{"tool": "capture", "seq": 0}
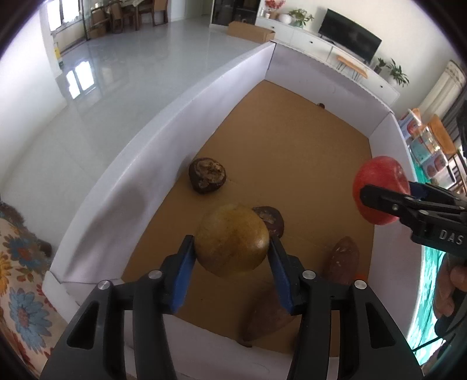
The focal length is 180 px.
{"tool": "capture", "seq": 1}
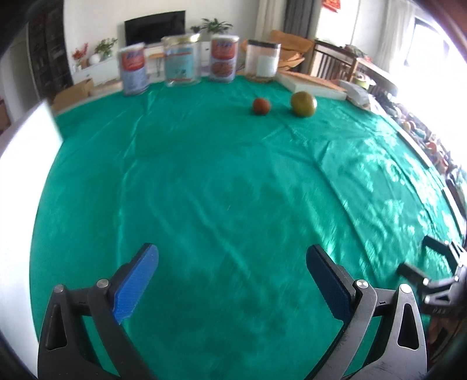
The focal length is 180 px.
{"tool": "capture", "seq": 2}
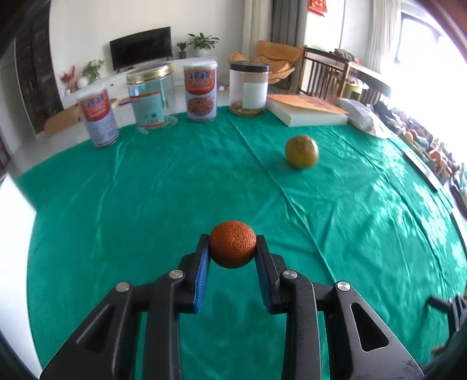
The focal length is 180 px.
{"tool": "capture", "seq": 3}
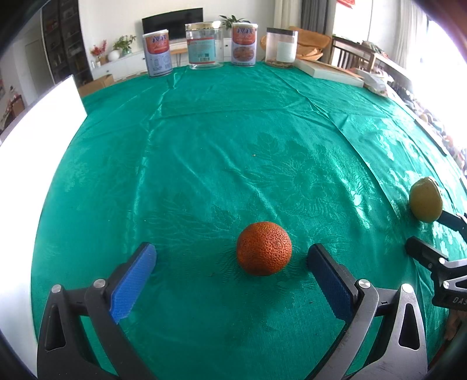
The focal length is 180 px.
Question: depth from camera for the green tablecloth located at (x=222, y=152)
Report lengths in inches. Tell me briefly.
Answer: Looks like 6.6 inches.

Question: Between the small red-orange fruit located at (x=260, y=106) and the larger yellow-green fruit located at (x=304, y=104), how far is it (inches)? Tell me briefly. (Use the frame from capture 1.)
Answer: Roughly 3.2 inches in a straight line.

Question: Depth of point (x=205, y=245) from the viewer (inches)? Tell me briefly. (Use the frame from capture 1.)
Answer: Maybe 5.7 inches.

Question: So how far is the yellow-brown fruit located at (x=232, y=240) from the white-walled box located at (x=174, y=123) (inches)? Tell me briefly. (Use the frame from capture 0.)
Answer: Close to 3.9 inches.

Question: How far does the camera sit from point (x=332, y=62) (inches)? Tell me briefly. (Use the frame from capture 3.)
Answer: 62.1 inches or so.

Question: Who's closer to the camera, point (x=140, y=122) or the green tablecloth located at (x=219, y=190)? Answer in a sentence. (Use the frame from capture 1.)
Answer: The green tablecloth located at (x=219, y=190) is closest.

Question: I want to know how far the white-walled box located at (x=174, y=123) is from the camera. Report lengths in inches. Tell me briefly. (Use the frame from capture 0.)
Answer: About 5.2 inches.

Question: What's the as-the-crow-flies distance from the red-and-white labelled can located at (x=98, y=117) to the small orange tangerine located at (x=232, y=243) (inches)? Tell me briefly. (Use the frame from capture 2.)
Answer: Approximately 12.9 inches.

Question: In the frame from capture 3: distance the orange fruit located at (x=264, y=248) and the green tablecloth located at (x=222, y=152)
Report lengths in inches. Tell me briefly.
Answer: 4.2 inches or so.

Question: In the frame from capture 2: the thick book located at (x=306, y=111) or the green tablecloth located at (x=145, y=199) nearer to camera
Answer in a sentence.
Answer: The green tablecloth sits closer.

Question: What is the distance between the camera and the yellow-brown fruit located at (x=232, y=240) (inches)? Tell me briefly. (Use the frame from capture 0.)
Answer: Around 3.8 inches.

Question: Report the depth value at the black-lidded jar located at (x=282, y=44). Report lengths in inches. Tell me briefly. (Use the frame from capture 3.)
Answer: Roughly 12.9 inches.

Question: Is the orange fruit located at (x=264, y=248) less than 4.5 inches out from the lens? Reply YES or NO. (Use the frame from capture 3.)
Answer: YES

